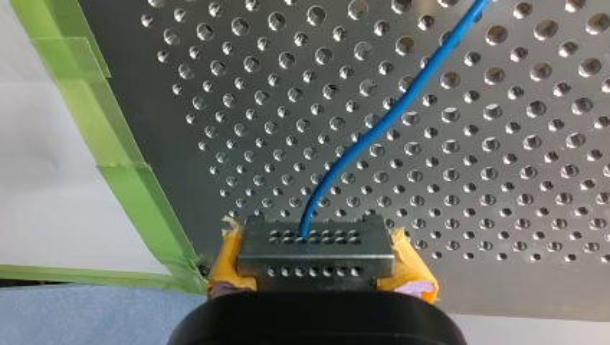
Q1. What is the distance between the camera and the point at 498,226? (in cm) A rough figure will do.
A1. 27 cm

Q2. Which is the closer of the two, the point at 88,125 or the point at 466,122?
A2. the point at 466,122

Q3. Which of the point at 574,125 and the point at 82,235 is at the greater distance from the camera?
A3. the point at 82,235

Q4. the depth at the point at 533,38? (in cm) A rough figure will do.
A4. 20 cm

